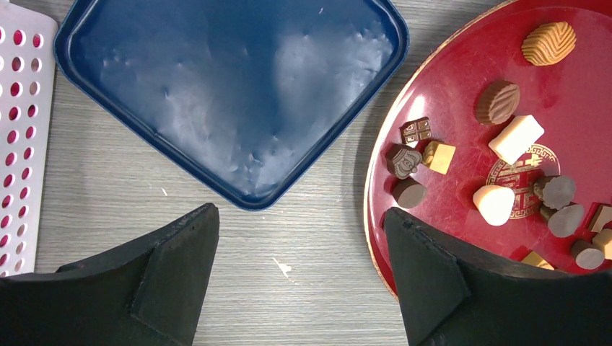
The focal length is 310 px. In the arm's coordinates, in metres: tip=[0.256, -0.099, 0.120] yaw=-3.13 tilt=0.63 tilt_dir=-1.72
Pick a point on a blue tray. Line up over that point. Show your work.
Blue tray: at (239, 79)
Where the gripper would land: (287, 165)
Error right in the picture ≈ -0.034 m
Error up in the picture ≈ 0.065 m
Picture right, in the arm's axes = (cos(yaw), sin(yaw)) = (cos(-3.13), sin(-3.13)) = (-1.000, -0.012)
Picture up, in the arm's axes = (-sin(yaw), cos(yaw)) = (0.012, -1.000)
Move = error right × picture right + error up × picture up = -0.034 × (-1.000, -0.012) + 0.065 × (0.012, -1.000) = (0.035, -0.065) m
New position = tip + move = (0.256, -0.099) + (0.035, -0.065) = (0.291, -0.164) m
Distance to move = √(0.035² + (-0.065)²) = 0.074 m
Lined up before the move (within 0.02 m)? 0.074 ≥ 0.02, so no
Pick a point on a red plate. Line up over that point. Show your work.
Red plate: at (566, 88)
Where the gripper would land: (287, 165)
Error right in the picture ≈ 0.230 m
Error up in the picture ≈ 0.060 m
Picture right, in the arm's axes = (cos(yaw), sin(yaw)) = (cos(-3.13), sin(-3.13)) = (-1.000, -0.012)
Picture up, in the arm's axes = (-sin(yaw), cos(yaw)) = (0.012, -1.000)
Move = error right × picture right + error up × picture up = 0.230 × (-1.000, -0.012) + 0.060 × (0.012, -1.000) = (-0.229, -0.063) m
New position = tip + move = (0.256, -0.099) + (-0.229, -0.063) = (0.027, -0.162) m
Distance to move = √((-0.229)² + (-0.063)²) = 0.238 m
Lined up before the move (within 0.02 m)? 0.238 ≥ 0.02, so no
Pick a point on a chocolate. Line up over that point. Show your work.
Chocolate: at (500, 97)
Where the gripper would land: (287, 165)
Error right in the picture ≈ 0.163 m
Error up in the picture ≈ 0.053 m
Picture right, in the arm's axes = (cos(yaw), sin(yaw)) = (cos(-3.13), sin(-3.13)) = (-1.000, -0.012)
Picture up, in the arm's axes = (-sin(yaw), cos(yaw)) = (0.012, -1.000)
Move = error right × picture right + error up × picture up = 0.163 × (-1.000, -0.012) + 0.053 × (0.012, -1.000) = (-0.162, -0.055) m
New position = tip + move = (0.256, -0.099) + (-0.162, -0.055) = (0.094, -0.154) m
Distance to move = √((-0.162)² + (-0.055)²) = 0.171 m
Lined up before the move (within 0.02 m)? 0.171 ≥ 0.02, so no
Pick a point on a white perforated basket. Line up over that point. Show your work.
White perforated basket: at (28, 29)
Where the gripper would land: (287, 165)
Error right in the picture ≈ -0.154 m
Error up in the picture ≈ 0.093 m
Picture right, in the arm's axes = (cos(yaw), sin(yaw)) = (cos(-3.13), sin(-3.13)) = (-1.000, -0.012)
Picture up, in the arm's axes = (-sin(yaw), cos(yaw)) = (0.012, -1.000)
Move = error right × picture right + error up × picture up = -0.154 × (-1.000, -0.012) + 0.093 × (0.012, -1.000) = (0.155, -0.091) m
New position = tip + move = (0.256, -0.099) + (0.155, -0.091) = (0.411, -0.190) m
Distance to move = √(0.155² + (-0.091)²) = 0.180 m
Lined up before the move (within 0.02 m)? 0.180 ≥ 0.02, so no
